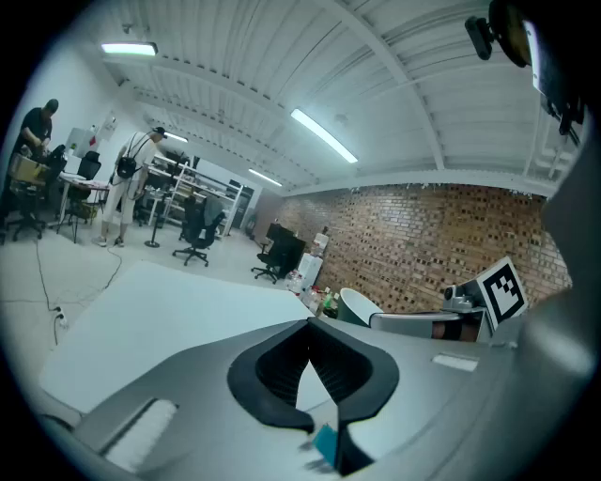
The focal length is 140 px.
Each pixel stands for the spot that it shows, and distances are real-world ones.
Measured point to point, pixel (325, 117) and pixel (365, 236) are one hundred eighty-nine centimetres apart.
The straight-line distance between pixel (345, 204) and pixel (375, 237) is one hundred centimetres.
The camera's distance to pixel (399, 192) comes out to one hundred seventy-eight centimetres.
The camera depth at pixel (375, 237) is one hundred ninety-three centimetres.
